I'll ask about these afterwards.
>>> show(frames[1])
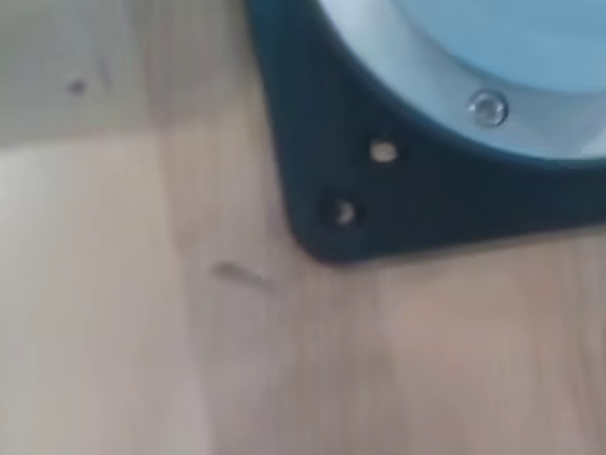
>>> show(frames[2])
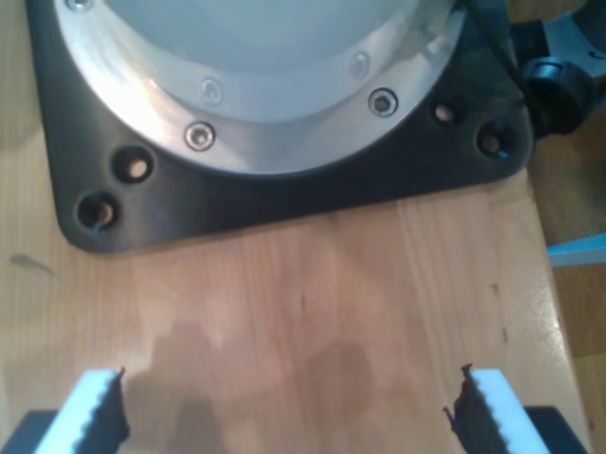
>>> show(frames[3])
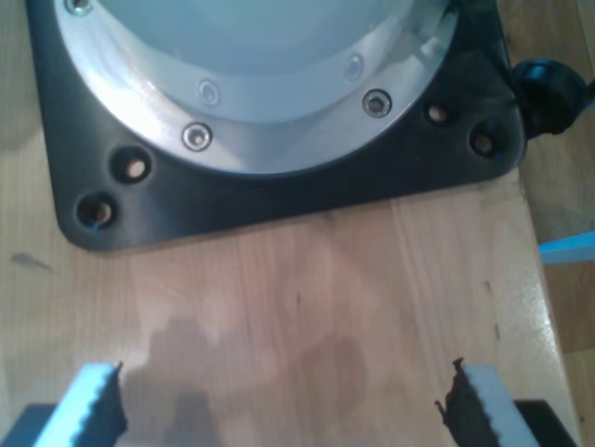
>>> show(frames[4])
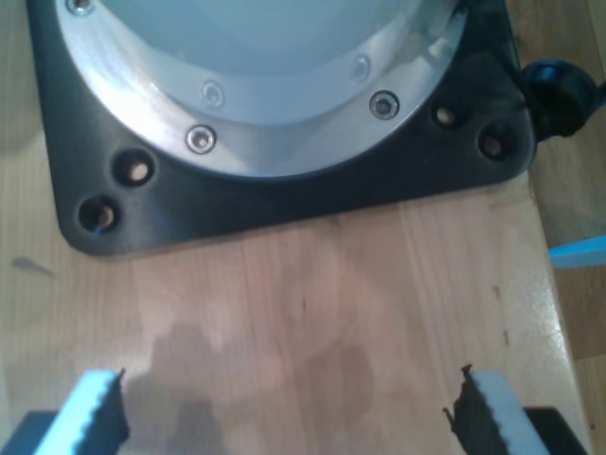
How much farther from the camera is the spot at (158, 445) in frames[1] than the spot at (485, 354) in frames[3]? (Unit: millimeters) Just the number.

113

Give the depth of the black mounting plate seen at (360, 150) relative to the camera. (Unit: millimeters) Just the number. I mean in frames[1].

304

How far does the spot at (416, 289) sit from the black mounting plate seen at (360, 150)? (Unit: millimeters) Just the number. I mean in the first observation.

34

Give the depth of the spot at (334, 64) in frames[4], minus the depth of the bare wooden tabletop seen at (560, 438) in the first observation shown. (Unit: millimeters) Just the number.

-192

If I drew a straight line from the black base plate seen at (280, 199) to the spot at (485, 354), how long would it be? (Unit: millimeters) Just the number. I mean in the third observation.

81

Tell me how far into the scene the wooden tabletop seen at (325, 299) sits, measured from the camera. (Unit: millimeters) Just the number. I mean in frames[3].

179

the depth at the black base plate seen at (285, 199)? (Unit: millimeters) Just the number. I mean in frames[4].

167

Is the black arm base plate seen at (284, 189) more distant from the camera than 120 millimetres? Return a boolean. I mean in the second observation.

True

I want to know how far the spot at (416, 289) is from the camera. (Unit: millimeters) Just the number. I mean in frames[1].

303

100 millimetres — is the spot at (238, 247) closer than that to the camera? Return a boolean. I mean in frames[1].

False

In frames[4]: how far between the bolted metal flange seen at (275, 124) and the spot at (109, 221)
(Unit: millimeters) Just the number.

70

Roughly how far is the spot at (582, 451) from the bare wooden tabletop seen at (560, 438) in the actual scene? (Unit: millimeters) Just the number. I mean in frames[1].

6

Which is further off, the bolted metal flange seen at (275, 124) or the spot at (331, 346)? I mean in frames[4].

spot at (331, 346)

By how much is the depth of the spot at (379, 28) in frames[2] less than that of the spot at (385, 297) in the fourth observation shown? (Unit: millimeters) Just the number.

80

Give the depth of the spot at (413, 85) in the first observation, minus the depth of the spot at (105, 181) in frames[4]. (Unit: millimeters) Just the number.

114

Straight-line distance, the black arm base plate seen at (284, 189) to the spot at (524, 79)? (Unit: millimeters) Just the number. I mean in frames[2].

86

